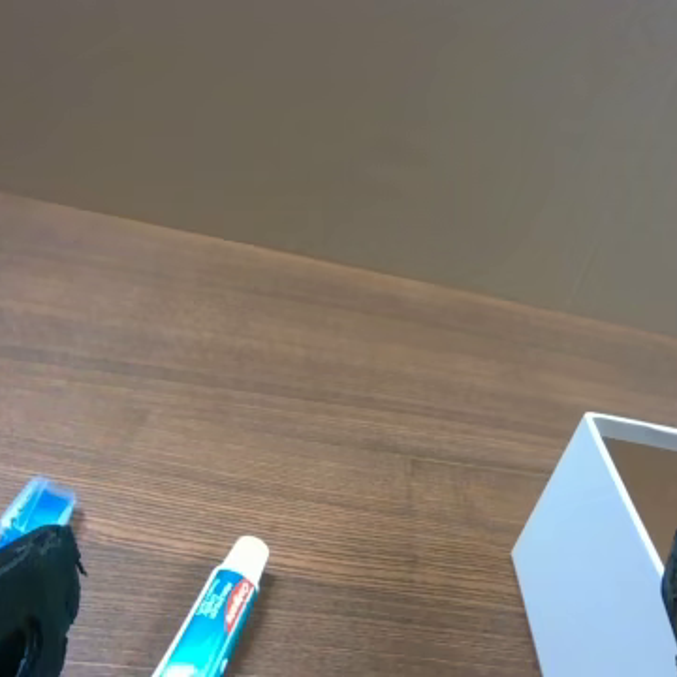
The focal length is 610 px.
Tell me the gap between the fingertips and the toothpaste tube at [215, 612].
180 millimetres.
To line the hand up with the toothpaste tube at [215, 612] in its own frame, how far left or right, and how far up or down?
64 millimetres left, 134 millimetres down.
